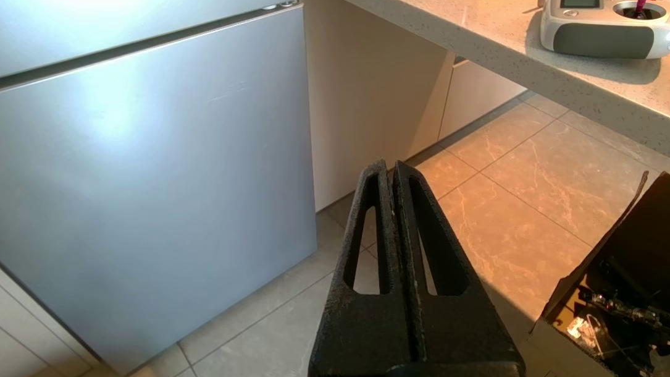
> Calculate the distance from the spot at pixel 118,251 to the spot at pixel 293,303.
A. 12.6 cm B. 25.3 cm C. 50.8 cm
C
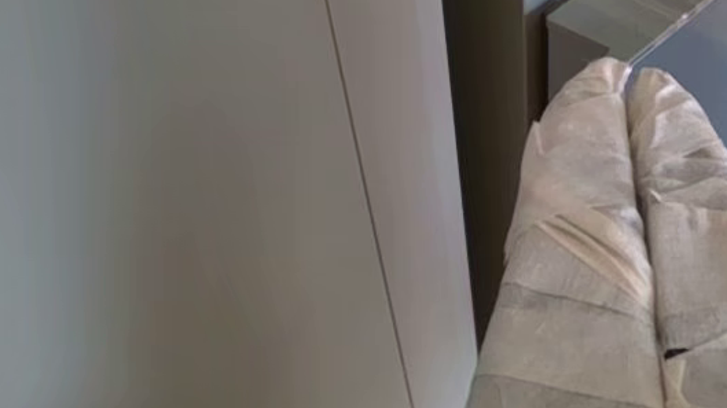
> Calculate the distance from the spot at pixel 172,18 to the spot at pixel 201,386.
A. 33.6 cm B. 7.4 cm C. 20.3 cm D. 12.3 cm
C
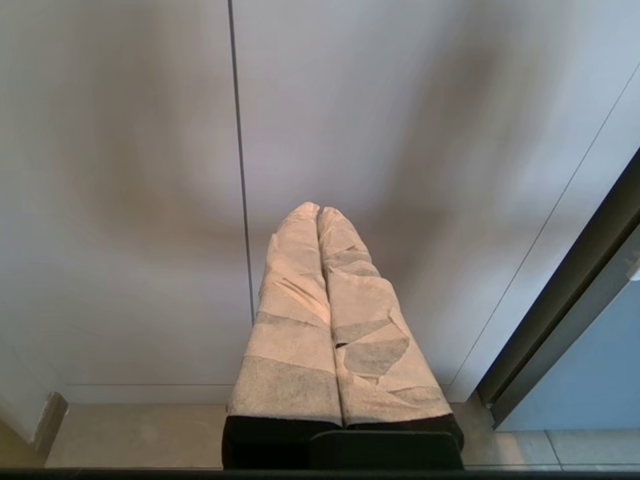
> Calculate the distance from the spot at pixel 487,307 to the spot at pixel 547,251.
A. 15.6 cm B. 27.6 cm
A
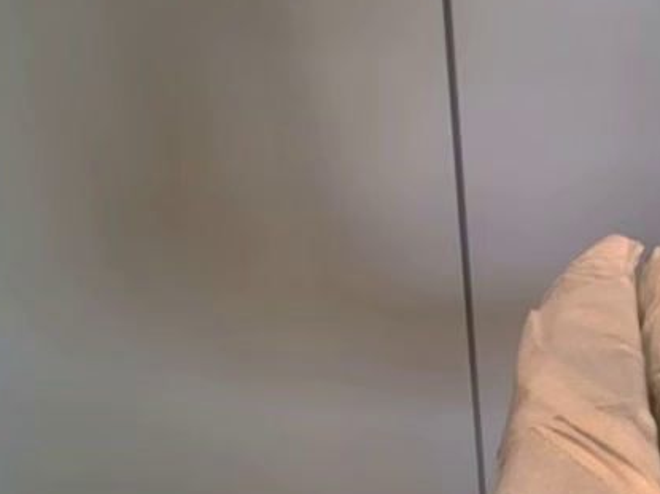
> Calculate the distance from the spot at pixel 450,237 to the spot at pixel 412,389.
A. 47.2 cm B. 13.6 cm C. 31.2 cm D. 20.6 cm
B
